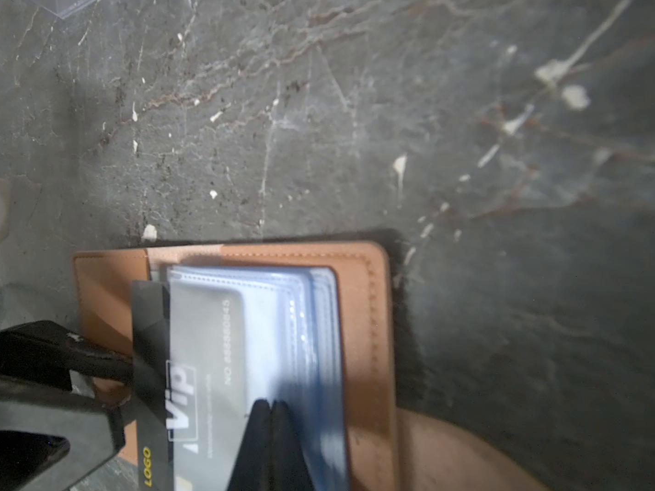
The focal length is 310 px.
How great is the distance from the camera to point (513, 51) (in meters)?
0.070

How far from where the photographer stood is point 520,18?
0.068 metres

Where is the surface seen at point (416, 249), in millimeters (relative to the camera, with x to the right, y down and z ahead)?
(21, 1, 81)

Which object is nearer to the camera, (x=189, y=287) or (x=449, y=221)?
(x=449, y=221)

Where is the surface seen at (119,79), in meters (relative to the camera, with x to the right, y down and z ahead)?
(-0.098, -0.073, 0.128)

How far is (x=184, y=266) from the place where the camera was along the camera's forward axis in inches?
4.23

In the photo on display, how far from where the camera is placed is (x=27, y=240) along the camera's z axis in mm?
199

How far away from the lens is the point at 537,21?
0.067 meters

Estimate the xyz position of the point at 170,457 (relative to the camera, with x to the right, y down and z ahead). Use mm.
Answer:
(-61, 77, 112)

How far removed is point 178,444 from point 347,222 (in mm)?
101

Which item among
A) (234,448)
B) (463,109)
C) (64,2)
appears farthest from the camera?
(64,2)

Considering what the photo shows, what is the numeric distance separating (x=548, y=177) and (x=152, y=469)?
0.159m

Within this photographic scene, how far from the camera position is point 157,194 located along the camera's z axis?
0.123m

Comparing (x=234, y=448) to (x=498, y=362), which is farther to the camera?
(x=234, y=448)

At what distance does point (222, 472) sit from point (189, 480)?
19 millimetres

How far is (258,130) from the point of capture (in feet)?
0.320

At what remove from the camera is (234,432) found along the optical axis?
9.9 centimetres

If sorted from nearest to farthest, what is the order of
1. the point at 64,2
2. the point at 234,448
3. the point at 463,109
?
1. the point at 463,109
2. the point at 234,448
3. the point at 64,2

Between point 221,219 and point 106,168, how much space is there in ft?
0.278

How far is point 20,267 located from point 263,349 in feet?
0.854

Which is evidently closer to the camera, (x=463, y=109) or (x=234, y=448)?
(x=463, y=109)

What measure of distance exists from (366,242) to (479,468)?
0.176 ft

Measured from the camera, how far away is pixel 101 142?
14.0cm
